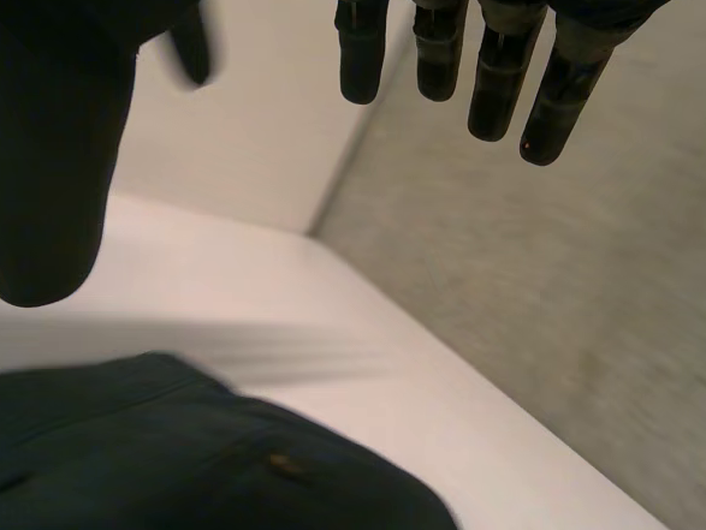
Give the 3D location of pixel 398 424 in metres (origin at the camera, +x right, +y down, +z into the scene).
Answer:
(0.054, 0.188, 0.557)

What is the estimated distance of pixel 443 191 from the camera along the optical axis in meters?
0.825

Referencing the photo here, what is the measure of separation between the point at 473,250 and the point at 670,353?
30.3 centimetres

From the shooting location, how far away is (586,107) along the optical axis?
683 mm

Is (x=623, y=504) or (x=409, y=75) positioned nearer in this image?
(x=623, y=504)

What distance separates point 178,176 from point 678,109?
0.724m

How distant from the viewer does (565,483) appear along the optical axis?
0.565m

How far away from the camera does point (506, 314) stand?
721mm

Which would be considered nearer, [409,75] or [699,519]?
[699,519]

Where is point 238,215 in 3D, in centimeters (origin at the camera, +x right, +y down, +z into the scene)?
(-21.3, -9.2, 88.1)

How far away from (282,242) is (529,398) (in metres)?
0.502

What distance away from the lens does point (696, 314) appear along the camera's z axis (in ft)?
1.858

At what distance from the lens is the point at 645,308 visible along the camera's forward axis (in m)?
0.602

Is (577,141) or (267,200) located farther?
(267,200)

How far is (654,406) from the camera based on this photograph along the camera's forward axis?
58.1cm

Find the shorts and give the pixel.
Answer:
(193, 465)

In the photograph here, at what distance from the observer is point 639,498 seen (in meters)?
0.578

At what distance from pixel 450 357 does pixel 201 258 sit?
0.407 metres
